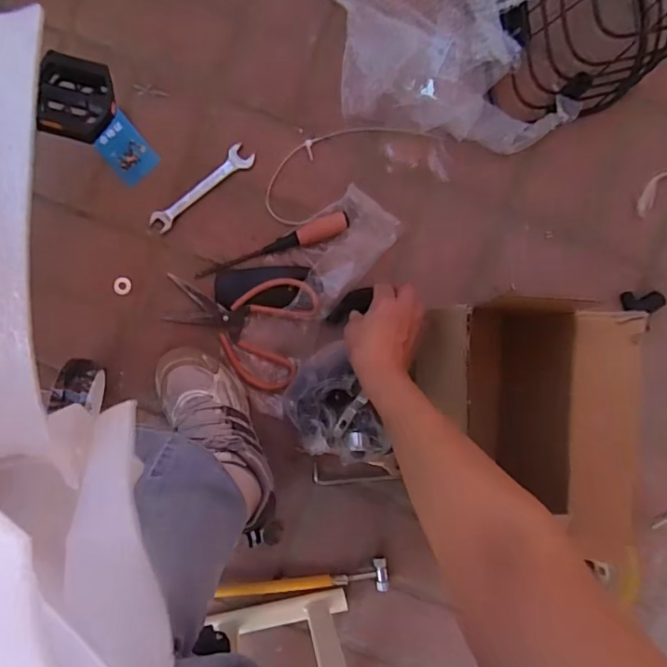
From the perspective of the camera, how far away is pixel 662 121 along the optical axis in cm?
75.8

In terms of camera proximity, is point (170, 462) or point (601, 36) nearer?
point (170, 462)

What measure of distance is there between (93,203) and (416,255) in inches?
16.56

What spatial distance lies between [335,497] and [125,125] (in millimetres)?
549

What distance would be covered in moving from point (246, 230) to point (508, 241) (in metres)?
0.340

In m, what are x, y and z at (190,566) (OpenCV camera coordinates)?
(-0.096, 0.153, 0.327)

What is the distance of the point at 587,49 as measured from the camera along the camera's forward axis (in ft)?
2.051

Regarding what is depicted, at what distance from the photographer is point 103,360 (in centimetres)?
64.5

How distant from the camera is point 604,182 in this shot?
30.50 inches

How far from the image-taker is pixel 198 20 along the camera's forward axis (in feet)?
2.119

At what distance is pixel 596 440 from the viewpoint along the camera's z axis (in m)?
0.581

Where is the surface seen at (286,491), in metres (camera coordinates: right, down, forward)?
(-0.068, 0.208, 0.684)

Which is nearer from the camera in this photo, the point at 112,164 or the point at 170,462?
the point at 170,462

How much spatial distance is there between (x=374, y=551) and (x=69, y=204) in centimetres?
59.6

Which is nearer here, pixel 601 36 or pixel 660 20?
pixel 601 36

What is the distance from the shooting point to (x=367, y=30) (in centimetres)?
64.8

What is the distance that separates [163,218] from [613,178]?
1.928 ft

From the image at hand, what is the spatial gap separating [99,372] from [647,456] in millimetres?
725

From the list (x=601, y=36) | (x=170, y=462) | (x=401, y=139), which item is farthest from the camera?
(x=401, y=139)

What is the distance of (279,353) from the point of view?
683 millimetres

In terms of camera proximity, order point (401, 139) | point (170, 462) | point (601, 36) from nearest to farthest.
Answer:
point (170, 462), point (601, 36), point (401, 139)

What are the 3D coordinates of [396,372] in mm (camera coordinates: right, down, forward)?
(53, 37, 512)

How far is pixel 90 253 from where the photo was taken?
2.062 feet
